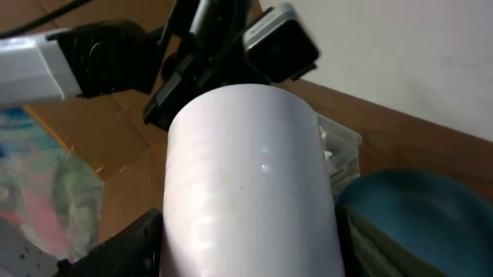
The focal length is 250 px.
[request] In the photo, does the dark blue bowl at pixel column 417, row 215 appear to the left of the hand?
(A) No (B) Yes
[reply] (A)
[request] Measured only along the gripper's pointing direction, how far away from the fingertips is the dark blue bowl at pixel column 417, row 215?
(A) 9.0 inches (B) 5.7 inches (C) 3.5 inches
[reply] (A)
